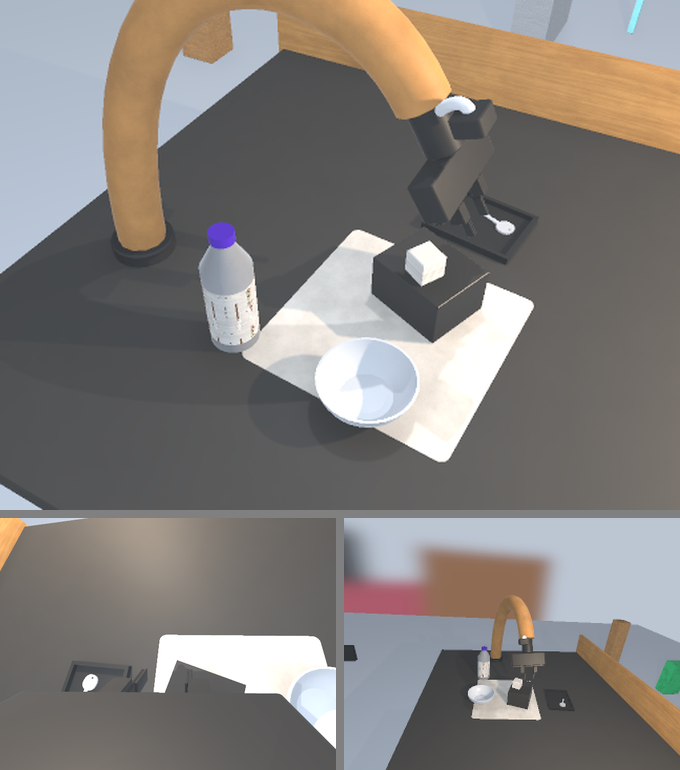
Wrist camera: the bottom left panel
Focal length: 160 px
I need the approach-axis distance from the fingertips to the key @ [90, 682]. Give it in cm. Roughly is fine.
13 cm forward.

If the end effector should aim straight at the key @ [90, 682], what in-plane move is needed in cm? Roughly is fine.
Approximately 16 cm left and 8 cm down.

